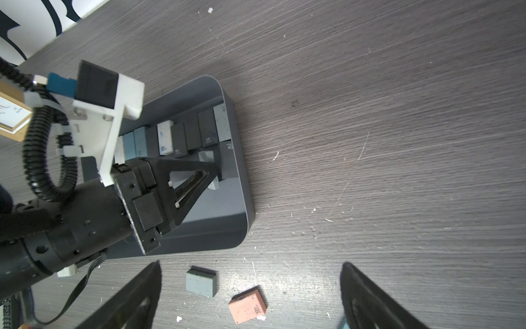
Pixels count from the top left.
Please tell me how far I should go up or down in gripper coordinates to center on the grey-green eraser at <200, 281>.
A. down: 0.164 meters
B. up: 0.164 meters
A
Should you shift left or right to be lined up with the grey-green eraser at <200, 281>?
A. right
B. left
B
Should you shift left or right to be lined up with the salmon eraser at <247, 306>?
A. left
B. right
A
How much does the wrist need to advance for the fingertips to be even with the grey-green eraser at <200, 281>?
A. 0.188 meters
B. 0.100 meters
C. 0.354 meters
B
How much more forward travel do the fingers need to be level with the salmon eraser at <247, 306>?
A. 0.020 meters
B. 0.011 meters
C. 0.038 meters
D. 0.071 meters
D
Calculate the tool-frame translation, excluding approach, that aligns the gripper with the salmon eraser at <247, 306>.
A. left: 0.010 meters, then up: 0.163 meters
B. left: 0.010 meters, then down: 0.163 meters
B
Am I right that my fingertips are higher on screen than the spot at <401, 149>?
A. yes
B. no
B
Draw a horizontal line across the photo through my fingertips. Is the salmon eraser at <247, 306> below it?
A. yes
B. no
A
